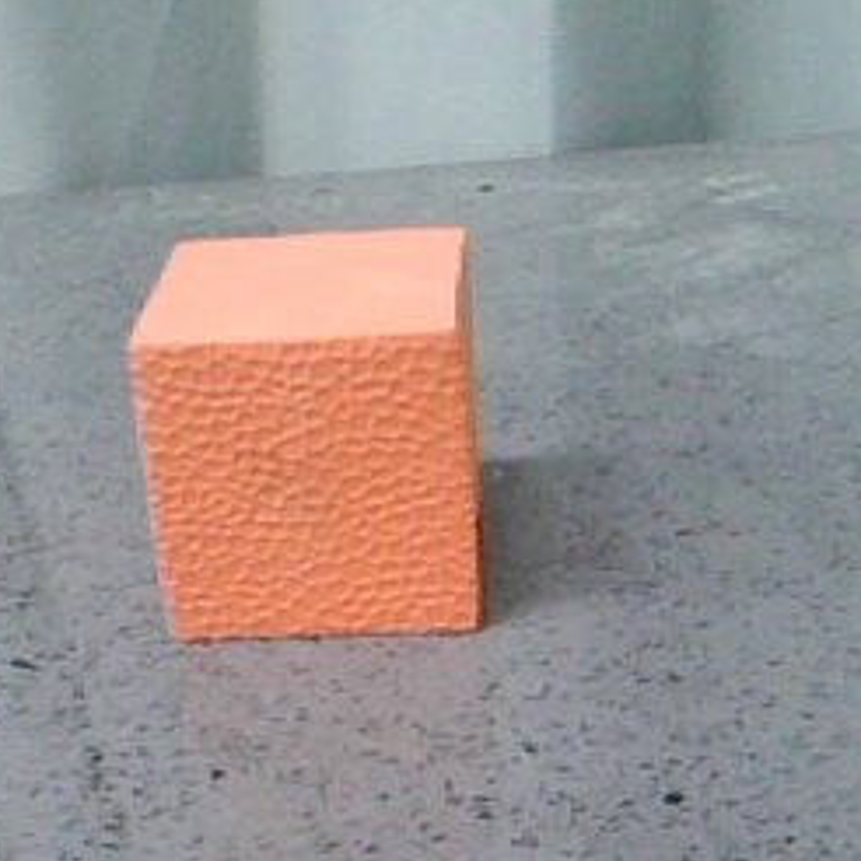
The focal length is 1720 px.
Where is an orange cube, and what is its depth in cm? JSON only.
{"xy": [295, 358], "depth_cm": 29.8}
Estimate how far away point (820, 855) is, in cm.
25.5
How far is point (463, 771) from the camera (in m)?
0.282
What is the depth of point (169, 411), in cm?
30.4
